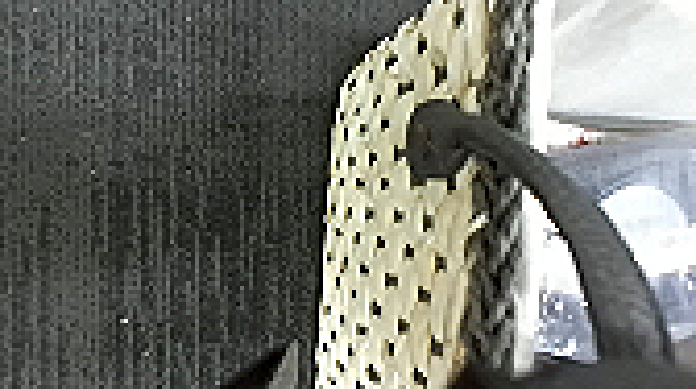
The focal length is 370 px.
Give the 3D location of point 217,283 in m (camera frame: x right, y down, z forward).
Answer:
(-0.085, 0.053, 0.251)

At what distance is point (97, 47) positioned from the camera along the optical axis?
0.746 feet

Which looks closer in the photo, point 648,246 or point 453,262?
point 453,262

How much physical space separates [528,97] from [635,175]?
0.221m

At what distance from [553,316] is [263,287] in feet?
0.633

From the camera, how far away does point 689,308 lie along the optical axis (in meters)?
0.274

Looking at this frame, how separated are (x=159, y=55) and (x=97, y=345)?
0.613 feet

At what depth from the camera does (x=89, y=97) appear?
8.90 inches

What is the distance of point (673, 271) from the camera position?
28.4 cm

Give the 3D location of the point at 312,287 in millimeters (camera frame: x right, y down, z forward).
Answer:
(-22, 61, 272)

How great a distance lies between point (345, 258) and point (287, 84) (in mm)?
132

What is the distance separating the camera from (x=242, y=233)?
25.6 cm

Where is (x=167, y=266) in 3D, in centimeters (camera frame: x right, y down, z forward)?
(-11.4, 4.0, 24.0)

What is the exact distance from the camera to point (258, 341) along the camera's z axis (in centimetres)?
26.0

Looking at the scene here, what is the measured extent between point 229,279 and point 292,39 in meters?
0.176

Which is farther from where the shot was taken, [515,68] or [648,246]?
[648,246]

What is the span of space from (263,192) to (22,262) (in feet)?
0.476

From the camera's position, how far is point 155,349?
0.238 meters

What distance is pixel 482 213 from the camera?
4.66 inches

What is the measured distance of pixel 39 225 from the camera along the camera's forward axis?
0.218m

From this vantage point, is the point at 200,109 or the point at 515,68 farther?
the point at 200,109
